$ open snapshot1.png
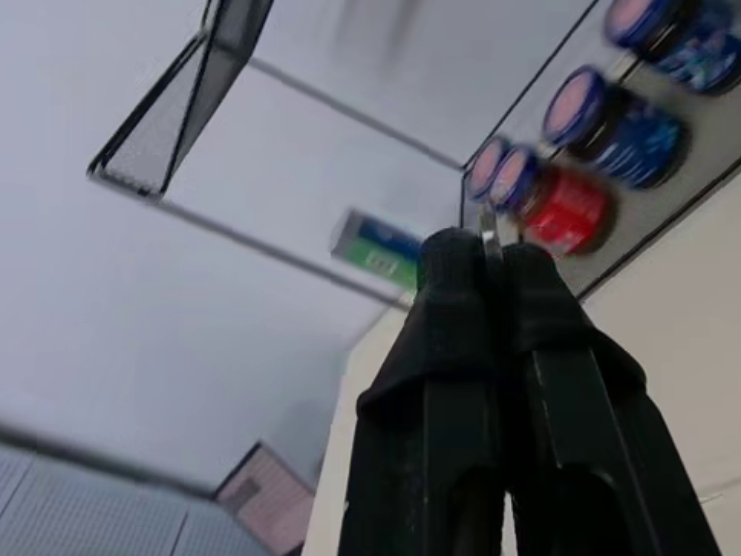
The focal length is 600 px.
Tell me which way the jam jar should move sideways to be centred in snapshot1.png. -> left
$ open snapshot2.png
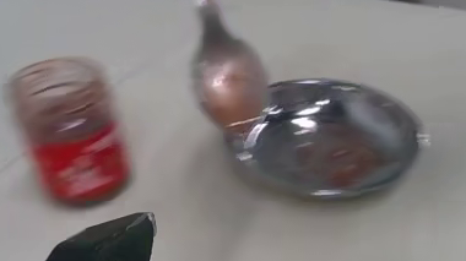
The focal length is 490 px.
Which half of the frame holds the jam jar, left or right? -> left
